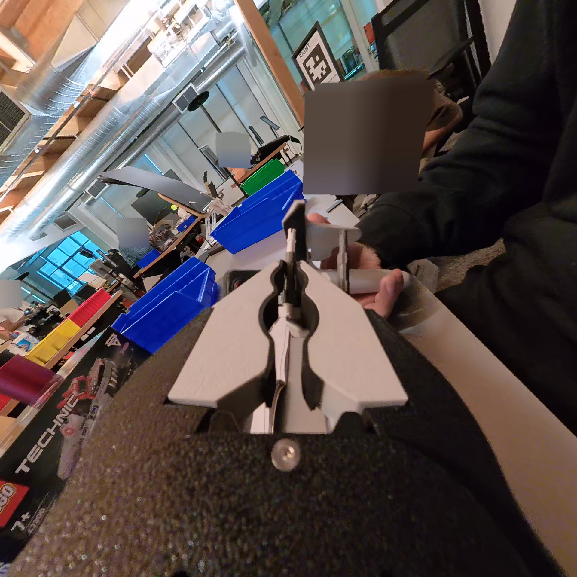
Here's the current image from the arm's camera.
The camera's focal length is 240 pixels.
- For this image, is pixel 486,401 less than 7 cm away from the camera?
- no
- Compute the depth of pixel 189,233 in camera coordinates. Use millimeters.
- 3669 mm
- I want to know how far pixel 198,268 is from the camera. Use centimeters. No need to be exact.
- 68 cm
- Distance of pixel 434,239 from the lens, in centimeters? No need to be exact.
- 30 cm
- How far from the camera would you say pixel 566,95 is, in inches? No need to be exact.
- 7 in
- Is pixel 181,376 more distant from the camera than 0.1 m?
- no
